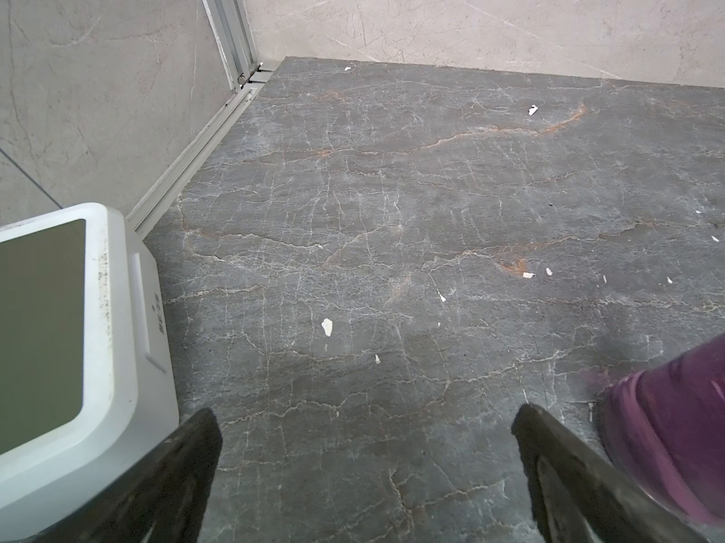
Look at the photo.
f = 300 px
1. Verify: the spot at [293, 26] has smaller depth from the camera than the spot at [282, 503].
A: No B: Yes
A: No
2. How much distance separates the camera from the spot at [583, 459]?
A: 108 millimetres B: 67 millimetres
B: 67 millimetres
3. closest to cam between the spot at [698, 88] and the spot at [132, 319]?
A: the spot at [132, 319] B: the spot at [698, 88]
A: the spot at [132, 319]
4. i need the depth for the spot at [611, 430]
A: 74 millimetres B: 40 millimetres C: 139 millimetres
C: 139 millimetres
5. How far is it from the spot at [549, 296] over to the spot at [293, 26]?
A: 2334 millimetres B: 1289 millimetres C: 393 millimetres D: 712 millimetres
C: 393 millimetres
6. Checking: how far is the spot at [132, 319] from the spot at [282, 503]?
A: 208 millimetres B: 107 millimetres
B: 107 millimetres
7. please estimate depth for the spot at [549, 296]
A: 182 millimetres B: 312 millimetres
A: 182 millimetres
